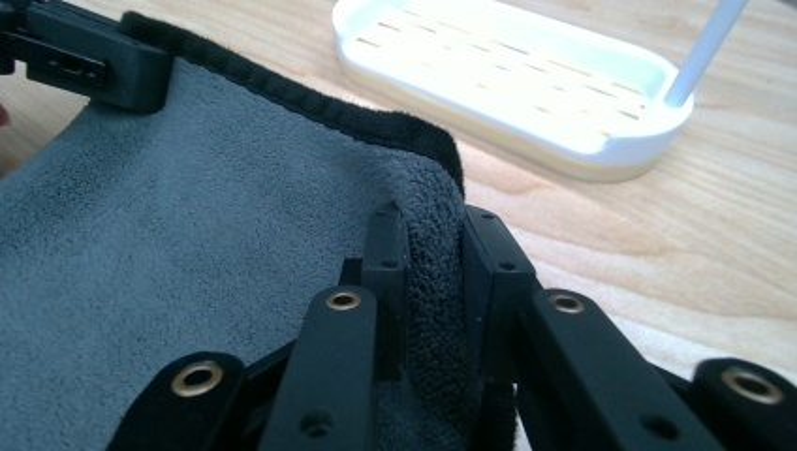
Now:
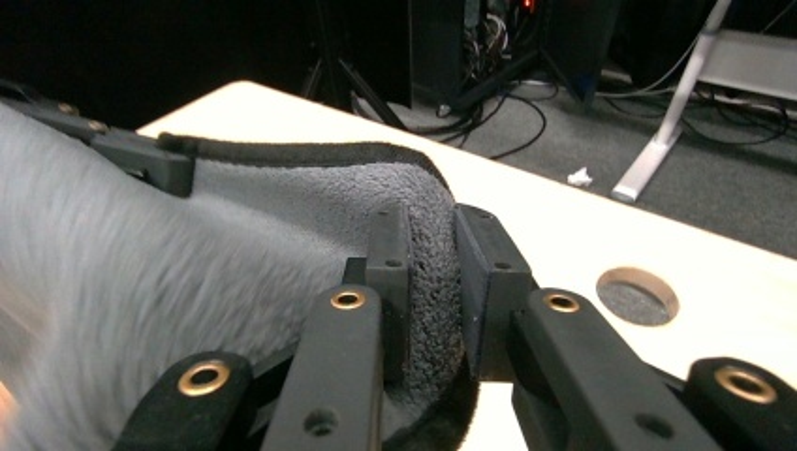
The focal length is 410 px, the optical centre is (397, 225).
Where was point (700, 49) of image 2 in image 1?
out of view
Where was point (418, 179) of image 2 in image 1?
moved
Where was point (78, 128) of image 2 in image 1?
out of view
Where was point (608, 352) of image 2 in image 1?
on the gripper
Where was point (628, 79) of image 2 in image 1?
out of view
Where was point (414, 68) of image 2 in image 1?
out of view
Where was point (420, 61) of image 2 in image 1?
out of view
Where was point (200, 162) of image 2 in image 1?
moved
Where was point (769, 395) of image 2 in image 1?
on the gripper
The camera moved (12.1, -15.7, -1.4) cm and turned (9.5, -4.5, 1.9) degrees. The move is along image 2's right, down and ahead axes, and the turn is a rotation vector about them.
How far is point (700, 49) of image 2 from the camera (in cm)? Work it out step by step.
Match in image 1: out of view, so can't triangulate
Depth ≈ 115.7 cm
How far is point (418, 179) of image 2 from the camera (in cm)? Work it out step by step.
Match in image 1: it moved, so can't triangulate
Depth ≈ 10.1 cm
